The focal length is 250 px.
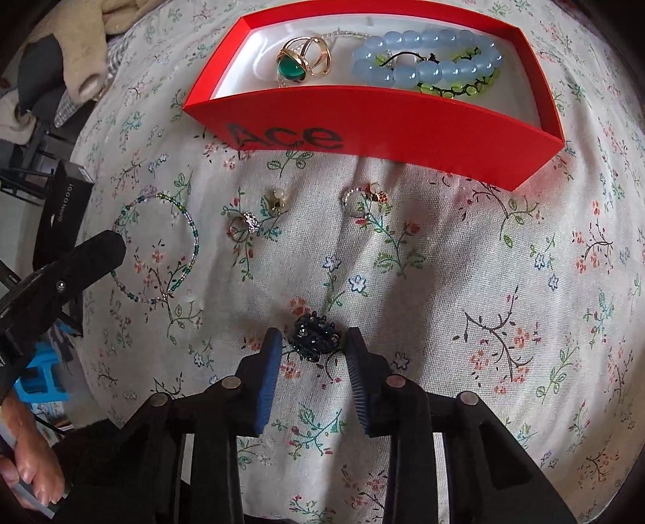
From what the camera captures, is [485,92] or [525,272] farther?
[525,272]

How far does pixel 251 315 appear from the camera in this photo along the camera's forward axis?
13.7cm

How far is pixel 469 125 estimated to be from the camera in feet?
0.225

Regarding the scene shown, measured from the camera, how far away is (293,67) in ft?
0.288

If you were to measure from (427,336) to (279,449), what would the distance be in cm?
11.0

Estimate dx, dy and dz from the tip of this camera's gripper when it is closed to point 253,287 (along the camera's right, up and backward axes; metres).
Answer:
(-0.037, 0.028, -0.009)

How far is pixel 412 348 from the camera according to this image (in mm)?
110

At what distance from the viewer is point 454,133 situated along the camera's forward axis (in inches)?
3.05

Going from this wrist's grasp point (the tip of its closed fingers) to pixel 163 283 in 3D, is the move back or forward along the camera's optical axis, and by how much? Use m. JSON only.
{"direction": "forward", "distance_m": 0.025}

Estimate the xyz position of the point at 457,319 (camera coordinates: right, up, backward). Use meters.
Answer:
(0.068, -0.022, -0.104)

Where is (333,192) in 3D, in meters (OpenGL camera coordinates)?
(0.010, 0.044, -0.132)

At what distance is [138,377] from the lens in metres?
0.154

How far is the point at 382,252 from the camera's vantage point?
0.125 meters

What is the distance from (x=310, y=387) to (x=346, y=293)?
5.5cm

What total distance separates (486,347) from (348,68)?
155 millimetres

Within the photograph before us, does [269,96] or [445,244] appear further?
[445,244]

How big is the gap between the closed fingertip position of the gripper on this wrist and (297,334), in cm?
1.3

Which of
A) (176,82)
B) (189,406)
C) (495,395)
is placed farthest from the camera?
(176,82)

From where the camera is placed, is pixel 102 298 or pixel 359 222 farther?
pixel 102 298

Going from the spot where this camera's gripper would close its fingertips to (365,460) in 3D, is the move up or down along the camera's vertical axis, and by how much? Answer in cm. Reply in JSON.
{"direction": "down", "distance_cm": 6.9}

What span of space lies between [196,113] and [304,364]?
15.0 centimetres

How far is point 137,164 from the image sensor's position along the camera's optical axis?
6.64 inches

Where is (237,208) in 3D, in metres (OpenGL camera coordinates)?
(-0.049, 0.040, -0.146)

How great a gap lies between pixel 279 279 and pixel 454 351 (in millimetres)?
99

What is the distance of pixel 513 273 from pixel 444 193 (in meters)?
0.056

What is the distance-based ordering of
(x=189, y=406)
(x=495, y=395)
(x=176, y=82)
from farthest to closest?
(x=176, y=82) → (x=495, y=395) → (x=189, y=406)

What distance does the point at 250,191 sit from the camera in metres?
0.144
